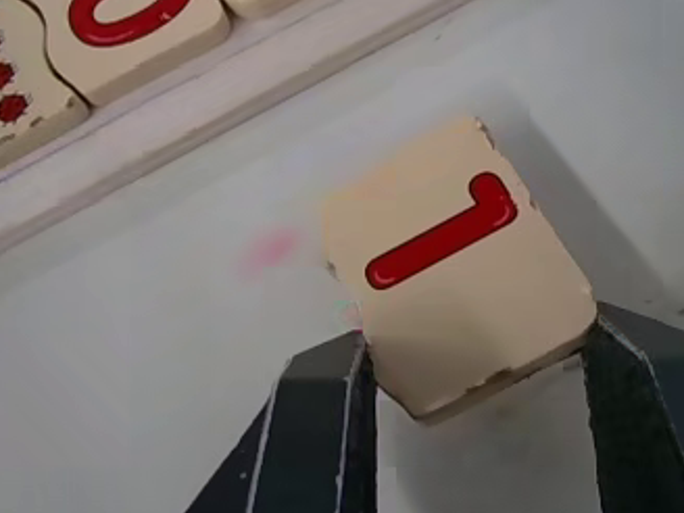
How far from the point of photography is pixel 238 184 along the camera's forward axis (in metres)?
0.127

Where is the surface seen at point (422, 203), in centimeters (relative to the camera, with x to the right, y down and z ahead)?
(1.0, -0.7, 10.5)

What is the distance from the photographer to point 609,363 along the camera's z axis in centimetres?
8.8

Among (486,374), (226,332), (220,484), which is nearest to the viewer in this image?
(220,484)

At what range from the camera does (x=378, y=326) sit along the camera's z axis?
0.099 metres

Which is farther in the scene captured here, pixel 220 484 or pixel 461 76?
pixel 461 76

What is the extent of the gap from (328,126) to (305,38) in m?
0.014

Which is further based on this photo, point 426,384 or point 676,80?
point 676,80

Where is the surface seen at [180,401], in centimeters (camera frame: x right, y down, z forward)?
(-2.3, 2.0, 11.6)

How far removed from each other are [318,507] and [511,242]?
4.6cm

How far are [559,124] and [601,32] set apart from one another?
17mm

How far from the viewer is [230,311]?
119mm

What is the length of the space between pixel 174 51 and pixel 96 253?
0.033 metres

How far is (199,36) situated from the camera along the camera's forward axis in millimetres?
130

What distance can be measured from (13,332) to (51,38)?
0.047 m

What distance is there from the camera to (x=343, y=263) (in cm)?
10.4

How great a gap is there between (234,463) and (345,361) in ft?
0.069

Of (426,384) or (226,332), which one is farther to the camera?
(226,332)

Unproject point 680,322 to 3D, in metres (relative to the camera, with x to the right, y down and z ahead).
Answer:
(0.046, 0.009, 0.108)

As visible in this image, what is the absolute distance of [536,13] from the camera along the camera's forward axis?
12.9cm

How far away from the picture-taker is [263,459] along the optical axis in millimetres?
72

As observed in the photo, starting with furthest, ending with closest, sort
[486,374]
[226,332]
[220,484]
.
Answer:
[226,332], [486,374], [220,484]

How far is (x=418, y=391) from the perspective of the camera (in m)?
0.095
